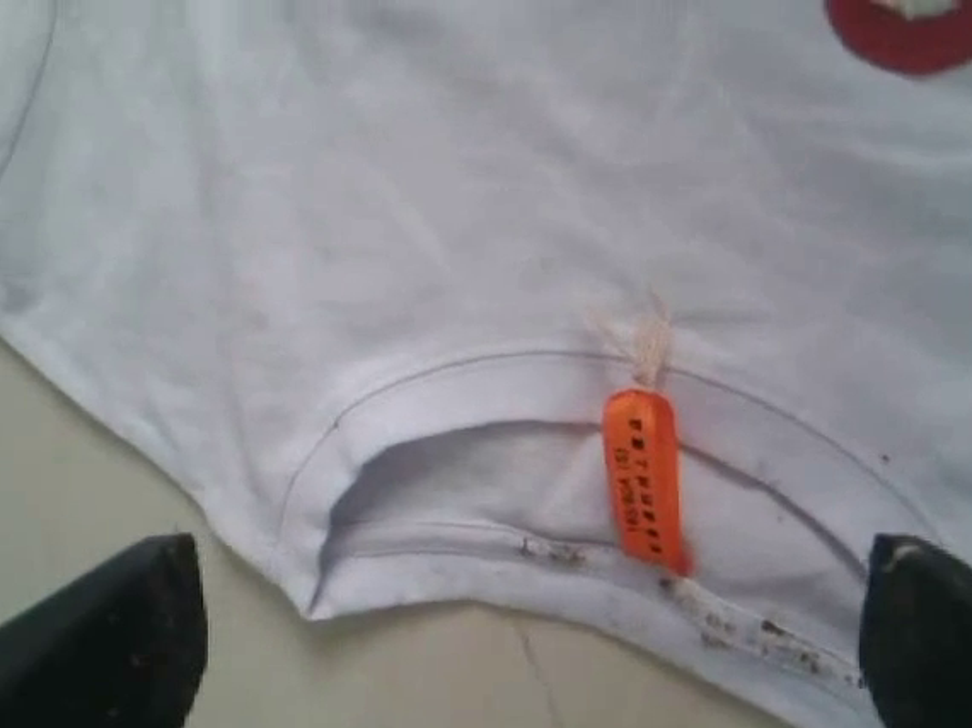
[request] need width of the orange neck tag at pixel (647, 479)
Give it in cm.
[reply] That'd be about 1.8 centimetres.
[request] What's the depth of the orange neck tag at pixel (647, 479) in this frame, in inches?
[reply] Roughly 8.1 inches from the viewpoint.
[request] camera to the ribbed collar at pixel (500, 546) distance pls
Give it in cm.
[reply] It's roughly 23.8 centimetres from the lens.
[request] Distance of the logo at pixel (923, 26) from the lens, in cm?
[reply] 18.0 centimetres from the camera.
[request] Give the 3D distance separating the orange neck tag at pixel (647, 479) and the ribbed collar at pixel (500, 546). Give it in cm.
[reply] Estimated: 5.5 centimetres.
